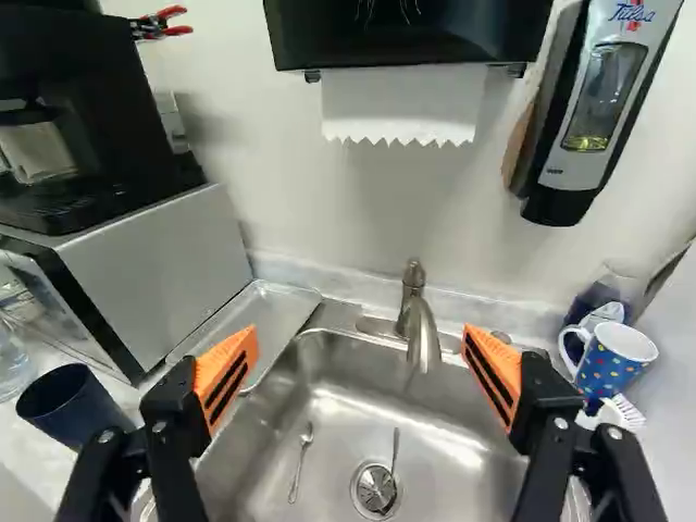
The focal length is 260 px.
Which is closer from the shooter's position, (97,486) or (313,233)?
(97,486)

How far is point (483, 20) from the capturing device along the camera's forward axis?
23.2 centimetres

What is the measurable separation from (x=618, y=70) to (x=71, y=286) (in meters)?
0.795

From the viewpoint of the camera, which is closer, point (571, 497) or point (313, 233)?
point (571, 497)

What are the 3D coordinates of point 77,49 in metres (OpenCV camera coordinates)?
(-0.407, -0.321, 0.347)

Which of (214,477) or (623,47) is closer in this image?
(623,47)

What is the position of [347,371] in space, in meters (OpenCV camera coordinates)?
(-0.030, 0.265, 0.686)

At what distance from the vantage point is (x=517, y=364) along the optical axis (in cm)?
13.3

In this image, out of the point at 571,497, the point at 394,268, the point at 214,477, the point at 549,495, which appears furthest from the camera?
the point at 394,268

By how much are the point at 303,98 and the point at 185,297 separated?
495 mm

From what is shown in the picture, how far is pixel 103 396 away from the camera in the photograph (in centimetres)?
38.0

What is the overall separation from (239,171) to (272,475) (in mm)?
724

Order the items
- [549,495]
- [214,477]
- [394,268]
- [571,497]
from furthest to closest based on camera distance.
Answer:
[394,268] → [214,477] → [571,497] → [549,495]

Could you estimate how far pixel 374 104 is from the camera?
1.057ft

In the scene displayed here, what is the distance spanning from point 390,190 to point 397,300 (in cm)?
28.5

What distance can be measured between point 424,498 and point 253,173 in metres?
0.841

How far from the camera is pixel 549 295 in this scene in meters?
0.582

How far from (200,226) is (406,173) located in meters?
0.467

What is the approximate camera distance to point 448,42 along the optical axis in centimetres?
24.9

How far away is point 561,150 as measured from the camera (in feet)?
1.172

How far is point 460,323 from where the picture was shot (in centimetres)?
66.0

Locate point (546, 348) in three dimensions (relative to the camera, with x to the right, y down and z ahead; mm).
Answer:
(435, 179, 597)

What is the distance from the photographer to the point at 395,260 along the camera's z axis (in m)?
0.662
